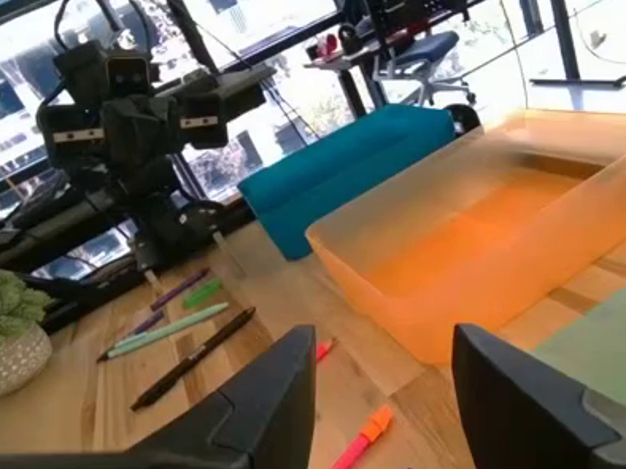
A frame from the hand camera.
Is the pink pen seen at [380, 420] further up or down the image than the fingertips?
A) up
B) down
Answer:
B)
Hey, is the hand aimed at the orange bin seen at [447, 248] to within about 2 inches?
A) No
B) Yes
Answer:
A)
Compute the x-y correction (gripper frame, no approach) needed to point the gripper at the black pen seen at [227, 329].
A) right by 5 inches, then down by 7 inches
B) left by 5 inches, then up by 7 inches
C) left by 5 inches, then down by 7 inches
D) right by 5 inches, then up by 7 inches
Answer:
C)
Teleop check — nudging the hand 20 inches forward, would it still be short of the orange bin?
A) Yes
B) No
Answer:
B)
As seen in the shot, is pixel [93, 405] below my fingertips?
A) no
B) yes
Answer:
B)
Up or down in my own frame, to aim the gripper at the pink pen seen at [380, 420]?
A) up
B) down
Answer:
B)
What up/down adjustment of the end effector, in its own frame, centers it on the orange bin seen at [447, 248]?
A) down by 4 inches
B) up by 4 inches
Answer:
A)
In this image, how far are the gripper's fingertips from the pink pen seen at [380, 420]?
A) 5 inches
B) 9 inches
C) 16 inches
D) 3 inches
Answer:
B)
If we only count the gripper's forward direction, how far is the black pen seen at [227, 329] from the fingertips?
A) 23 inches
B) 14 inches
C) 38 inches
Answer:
B)
